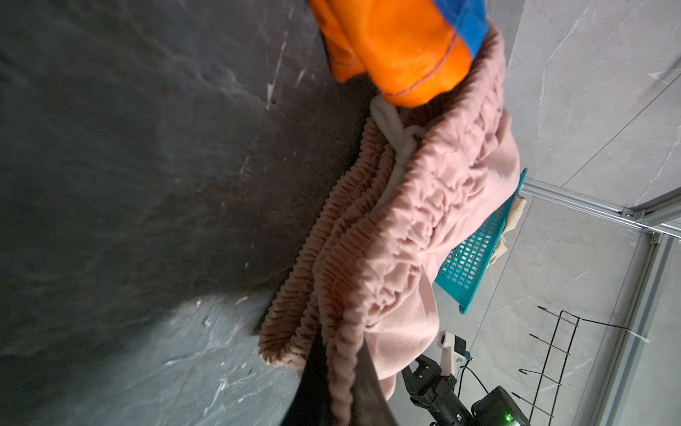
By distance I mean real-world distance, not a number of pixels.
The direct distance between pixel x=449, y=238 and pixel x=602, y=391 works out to 35.4 inches.
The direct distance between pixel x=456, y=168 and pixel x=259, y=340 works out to 4.0 inches.
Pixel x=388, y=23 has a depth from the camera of 2.1 inches.
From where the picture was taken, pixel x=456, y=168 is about 3.4 inches away.
